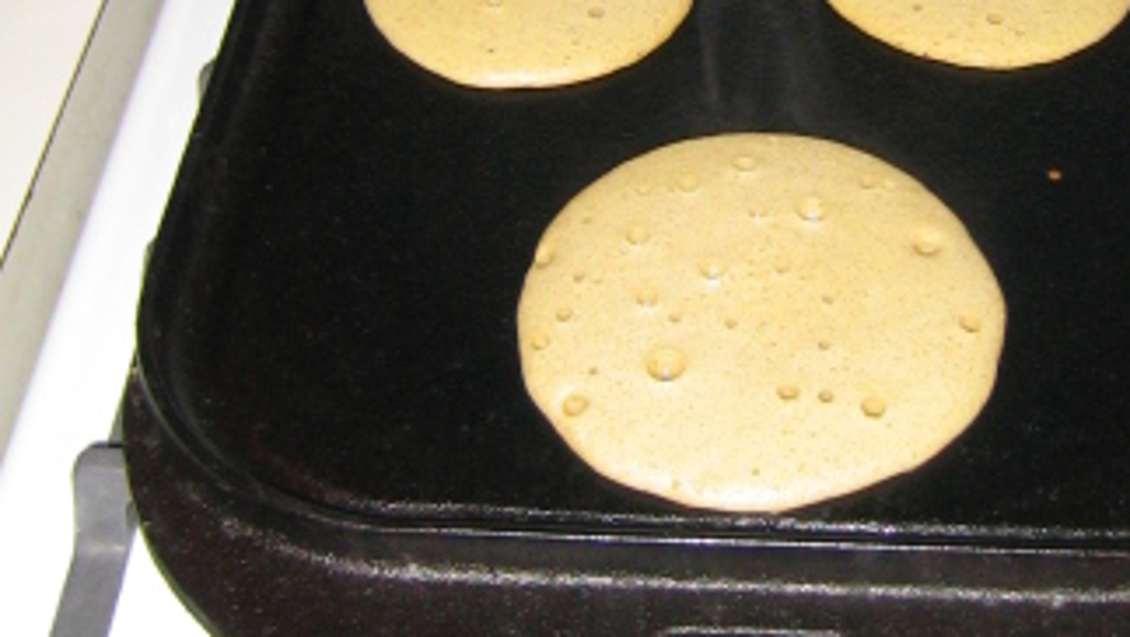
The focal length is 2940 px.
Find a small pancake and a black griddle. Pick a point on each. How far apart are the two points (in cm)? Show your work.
Small pancake: at (757, 323), depth ≈ 66.7 cm
Black griddle: at (1072, 180), depth ≈ 70.8 cm
Difference across the image ≈ 8.2 cm
Depth difference = 70.8 - 66.7 = 4.1 cm
Distance = sqrt(difference across the image^2 + depth difference^2) = sqrt(8.2^2 + 4.1^2) = 9.2 cm
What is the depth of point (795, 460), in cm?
63.5
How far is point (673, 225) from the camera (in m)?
0.686
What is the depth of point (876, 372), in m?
0.655
